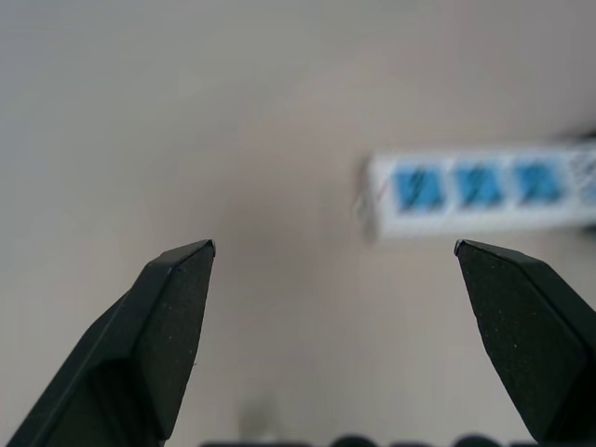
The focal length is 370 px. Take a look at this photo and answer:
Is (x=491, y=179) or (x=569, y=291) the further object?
(x=491, y=179)

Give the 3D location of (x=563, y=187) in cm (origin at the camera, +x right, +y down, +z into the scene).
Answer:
(19.4, -2.8, 26.6)

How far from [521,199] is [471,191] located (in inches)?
1.45

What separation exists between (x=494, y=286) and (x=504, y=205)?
20.5cm

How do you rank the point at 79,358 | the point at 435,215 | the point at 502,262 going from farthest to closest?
the point at 435,215 → the point at 502,262 → the point at 79,358

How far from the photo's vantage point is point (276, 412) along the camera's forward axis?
0.710 feet

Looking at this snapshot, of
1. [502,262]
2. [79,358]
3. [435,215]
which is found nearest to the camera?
[79,358]

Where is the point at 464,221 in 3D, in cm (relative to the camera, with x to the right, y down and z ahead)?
(11.7, -0.3, 25.9)

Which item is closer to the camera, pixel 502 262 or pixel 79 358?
pixel 79 358

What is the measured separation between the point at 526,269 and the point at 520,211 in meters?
0.218

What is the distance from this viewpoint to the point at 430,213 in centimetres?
25.8

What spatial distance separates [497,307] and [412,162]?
0.199 meters

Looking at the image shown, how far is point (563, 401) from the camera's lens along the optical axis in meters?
0.063

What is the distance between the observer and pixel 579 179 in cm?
26.8

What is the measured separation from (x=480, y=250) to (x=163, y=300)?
76 mm

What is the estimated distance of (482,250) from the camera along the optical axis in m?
0.092

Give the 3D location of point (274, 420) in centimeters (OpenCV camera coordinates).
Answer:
(-1.5, 11.5, 21.6)

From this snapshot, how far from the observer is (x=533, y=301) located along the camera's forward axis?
7.0cm

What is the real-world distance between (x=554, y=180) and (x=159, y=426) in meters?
0.301

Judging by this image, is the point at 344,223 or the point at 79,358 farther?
the point at 344,223

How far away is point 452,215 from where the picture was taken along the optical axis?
0.845 ft

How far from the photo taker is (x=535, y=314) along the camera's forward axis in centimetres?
7.0

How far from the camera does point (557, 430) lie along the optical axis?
0.215 ft
